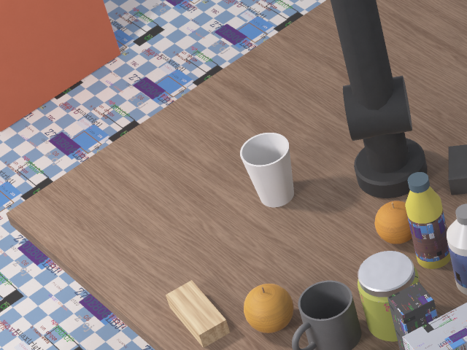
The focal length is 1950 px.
the cup near (x=269, y=168) range from camera: 2.97 metres
the mug near (x=327, y=318) range from camera: 2.83 metres
the spot at (x=342, y=291) range from camera: 2.79 metres
the block near (x=198, y=313) range from camera: 2.86 metres
the jar near (x=381, y=284) range from camera: 2.72 metres
the spot at (x=427, y=310) range from camera: 2.56 metres
camera-to-spot at (x=371, y=326) distance: 2.77 metres
the spot at (x=387, y=166) depth (from camera): 2.98 metres
